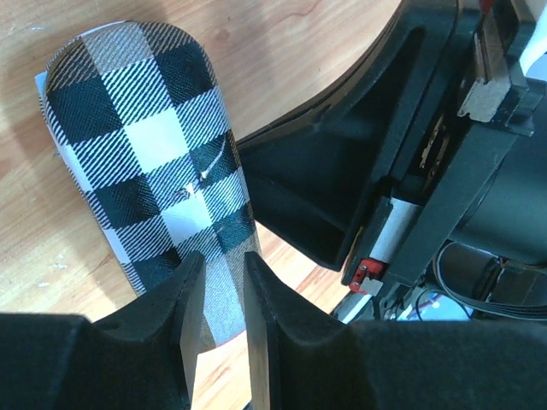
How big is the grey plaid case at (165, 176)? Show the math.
Physical size: about 13.1 cm
Edges: (99, 28), (236, 334)
Apparent size = sqrt((236 - 99)^2 + (334 - 28)^2) = 335 px
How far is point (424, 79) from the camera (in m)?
0.097
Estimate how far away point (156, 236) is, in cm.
13.7
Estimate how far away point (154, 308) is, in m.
0.083
